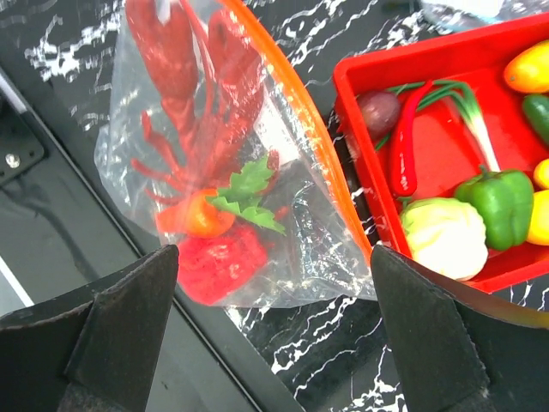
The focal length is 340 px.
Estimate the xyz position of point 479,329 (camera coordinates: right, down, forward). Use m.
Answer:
(0.043, 0.025, 0.070)

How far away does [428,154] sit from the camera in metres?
0.449

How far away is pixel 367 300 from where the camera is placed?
41.1cm

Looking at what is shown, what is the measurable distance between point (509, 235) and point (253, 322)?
309mm

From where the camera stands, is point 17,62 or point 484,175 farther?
point 17,62

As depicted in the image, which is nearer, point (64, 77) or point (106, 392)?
point (106, 392)

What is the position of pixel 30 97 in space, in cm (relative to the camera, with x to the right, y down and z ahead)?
(-32.0, -14.5, 42.9)

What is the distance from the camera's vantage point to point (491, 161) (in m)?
0.434

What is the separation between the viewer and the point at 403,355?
0.112m

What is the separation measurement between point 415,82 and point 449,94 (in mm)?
47

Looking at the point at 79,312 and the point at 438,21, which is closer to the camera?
the point at 79,312

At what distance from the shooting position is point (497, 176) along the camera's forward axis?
0.379 m

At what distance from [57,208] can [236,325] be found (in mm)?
257

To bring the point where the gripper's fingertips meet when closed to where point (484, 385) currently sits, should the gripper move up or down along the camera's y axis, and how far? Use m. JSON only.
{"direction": "down", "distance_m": 0.017}

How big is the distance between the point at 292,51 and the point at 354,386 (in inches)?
17.35

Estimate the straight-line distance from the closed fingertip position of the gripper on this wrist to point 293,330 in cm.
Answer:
27.9

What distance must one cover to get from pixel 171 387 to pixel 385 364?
250 millimetres

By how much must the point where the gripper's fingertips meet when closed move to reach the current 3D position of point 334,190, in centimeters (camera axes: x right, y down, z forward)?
(3.6, -3.0, 5.1)

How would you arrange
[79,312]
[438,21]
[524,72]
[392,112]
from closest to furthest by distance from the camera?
1. [79,312]
2. [392,112]
3. [524,72]
4. [438,21]

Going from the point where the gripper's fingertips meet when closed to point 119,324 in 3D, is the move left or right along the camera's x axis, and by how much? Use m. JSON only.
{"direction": "left", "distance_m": 0.043}

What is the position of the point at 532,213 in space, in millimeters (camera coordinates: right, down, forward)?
(292, 4, 381)

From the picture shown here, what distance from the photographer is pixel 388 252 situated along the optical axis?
0.130 m

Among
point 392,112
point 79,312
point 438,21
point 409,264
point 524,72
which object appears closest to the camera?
point 79,312

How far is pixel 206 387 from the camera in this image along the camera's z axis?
1.237 feet

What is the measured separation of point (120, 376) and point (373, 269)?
0.103 meters

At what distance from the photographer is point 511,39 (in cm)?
42.9

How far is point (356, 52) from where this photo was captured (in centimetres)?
47.6
